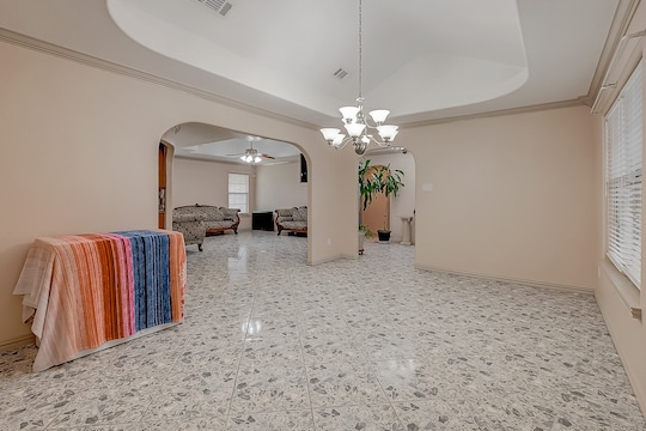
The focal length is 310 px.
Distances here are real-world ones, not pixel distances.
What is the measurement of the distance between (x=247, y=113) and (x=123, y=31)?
198cm

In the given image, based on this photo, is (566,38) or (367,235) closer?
(566,38)

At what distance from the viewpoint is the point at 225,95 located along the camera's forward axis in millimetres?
3737

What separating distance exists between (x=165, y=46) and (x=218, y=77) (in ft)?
1.93

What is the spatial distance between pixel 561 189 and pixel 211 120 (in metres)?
4.60

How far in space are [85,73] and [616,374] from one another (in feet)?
15.8

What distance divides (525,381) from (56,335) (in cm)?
327

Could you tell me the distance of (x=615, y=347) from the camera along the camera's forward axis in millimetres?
2612

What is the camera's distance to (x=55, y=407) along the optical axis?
1.83 m

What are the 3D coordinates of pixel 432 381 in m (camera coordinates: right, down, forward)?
(0.72, 1.09, 2.15)

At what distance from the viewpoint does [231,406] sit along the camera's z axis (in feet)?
6.13

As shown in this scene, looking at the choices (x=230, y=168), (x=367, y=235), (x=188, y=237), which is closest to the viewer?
(x=188, y=237)

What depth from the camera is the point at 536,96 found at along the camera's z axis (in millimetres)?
3851

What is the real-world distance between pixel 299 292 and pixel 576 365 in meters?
2.71

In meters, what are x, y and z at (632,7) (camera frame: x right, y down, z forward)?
(1.96, -1.32, 1.98)

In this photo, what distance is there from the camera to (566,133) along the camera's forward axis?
4092mm

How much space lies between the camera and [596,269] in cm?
396

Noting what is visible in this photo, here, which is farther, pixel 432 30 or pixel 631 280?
pixel 432 30

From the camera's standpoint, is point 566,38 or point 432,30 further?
point 432,30

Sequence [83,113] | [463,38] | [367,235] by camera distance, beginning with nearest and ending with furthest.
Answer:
[83,113], [463,38], [367,235]

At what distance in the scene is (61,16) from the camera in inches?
83.4

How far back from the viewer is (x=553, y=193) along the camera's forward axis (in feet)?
13.9

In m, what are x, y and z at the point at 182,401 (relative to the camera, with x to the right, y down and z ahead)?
(-0.84, 1.11, 1.90)
